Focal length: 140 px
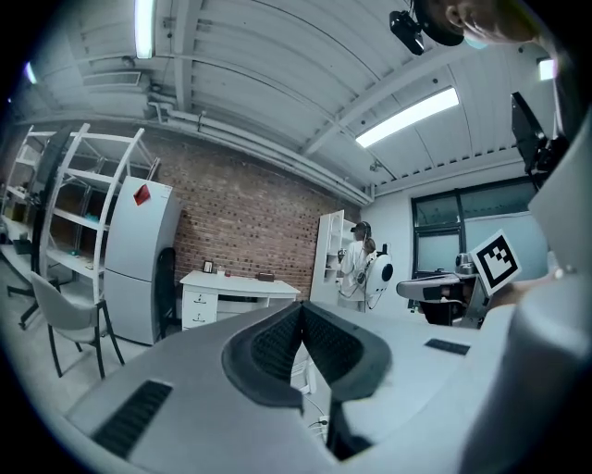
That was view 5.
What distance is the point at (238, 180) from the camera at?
Roughly 177 cm from the viewpoint.

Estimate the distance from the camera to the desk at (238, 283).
That's 137 cm.

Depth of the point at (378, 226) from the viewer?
Around 263 cm.

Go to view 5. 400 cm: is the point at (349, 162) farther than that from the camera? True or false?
false

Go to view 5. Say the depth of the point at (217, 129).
Roughly 136 cm from the viewpoint.

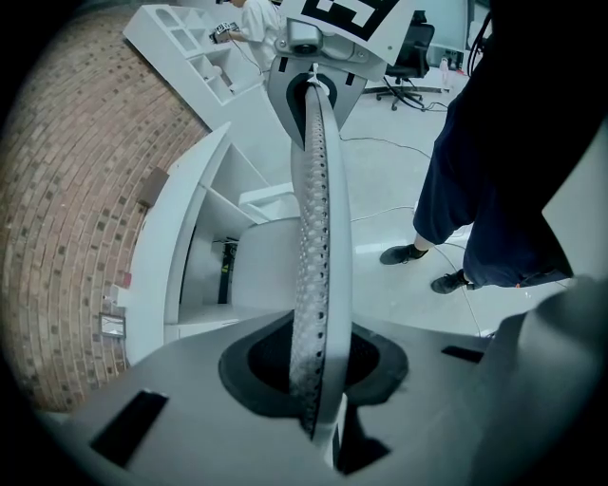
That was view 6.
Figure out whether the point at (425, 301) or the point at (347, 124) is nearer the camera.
It looks like the point at (425, 301) is nearer.

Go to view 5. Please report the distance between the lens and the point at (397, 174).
Approximately 219 cm.

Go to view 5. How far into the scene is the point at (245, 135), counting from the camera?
Maybe 145 cm.

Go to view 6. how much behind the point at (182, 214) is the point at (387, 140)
Something like 67 cm.

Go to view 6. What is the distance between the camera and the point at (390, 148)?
Somewhere near 99 cm.

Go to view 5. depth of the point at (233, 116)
It's 150 cm away.

